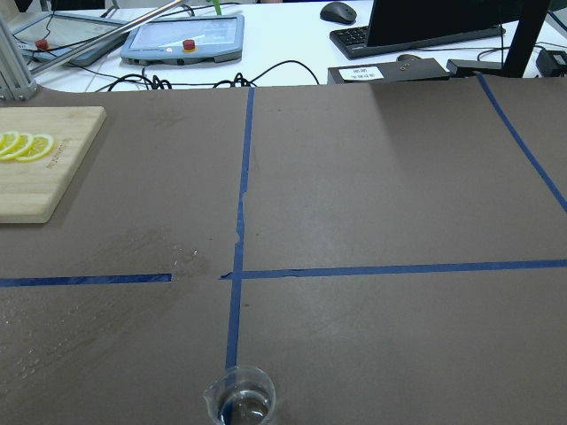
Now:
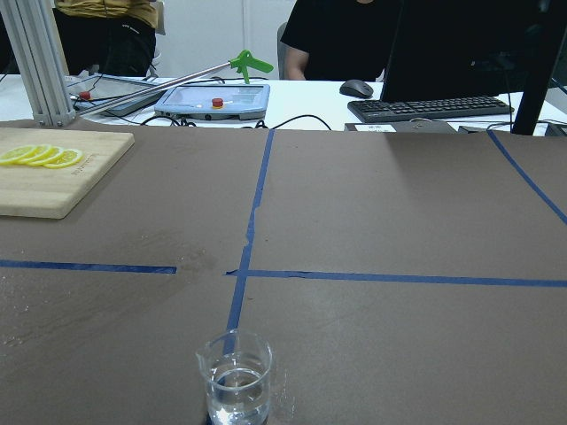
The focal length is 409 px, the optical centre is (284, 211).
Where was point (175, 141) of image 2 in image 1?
[150, 110]
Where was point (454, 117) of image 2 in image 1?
[442, 44]
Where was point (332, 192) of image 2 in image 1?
[320, 168]
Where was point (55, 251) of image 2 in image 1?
[46, 263]
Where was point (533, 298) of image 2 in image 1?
[516, 283]
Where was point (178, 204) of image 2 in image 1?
[163, 195]
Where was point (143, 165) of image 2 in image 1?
[120, 146]
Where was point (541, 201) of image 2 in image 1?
[529, 164]
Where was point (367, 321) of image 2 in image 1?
[360, 322]
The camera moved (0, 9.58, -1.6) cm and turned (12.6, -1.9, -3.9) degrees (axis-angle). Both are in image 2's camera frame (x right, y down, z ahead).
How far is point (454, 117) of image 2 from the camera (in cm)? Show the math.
Match in image 1: (442, 44)
Lens distortion: small
With the camera's turn undone = (442, 44) rotated by (-12.6, 1.9, 3.9) degrees = (456, 151)
Disparity in y = 151 − 117 = 34 px
Pixels from centre = 151 − 211 = -60 px
Depth = (focal length × move down − pixels from centre × move ahead) ÷ disparity = (409 × 9.58 − (-60) × (-1.6)) ÷ 34 = (3918.22 − 96) ÷ 34 = 3822.22 ÷ 34 = 112.4 cm
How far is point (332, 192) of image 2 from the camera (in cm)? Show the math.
Match in image 1: (320, 168)
Lens distortion: small
With the camera's turn undone = (320, 168) rotated by (-12.6, 1.9, 3.9) degrees = (334, 261)
Disparity in y = 261 − 192 = 69 px
Pixels from centre = 261 − 211 = 50 px
Depth = (focal length × move down − pixels from centre × move ahead) ÷ disparity = (409 × 9.58 − 50 × (-1.6)) ÷ 69 = (3918.22 − (-80)) ÷ 69 = 3998.22 ÷ 69 = 57.9 cm
